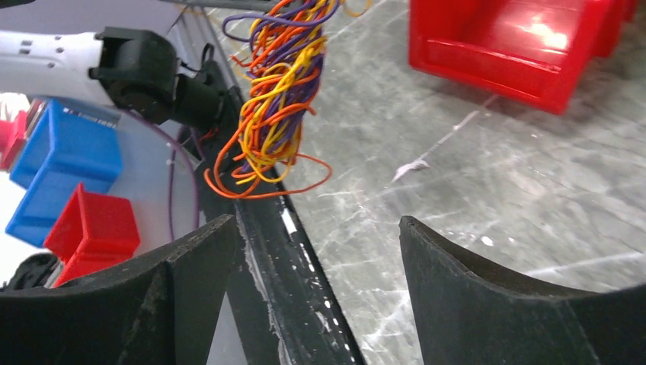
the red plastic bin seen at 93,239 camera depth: 456 mm
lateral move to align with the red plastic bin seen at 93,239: left: 323 mm
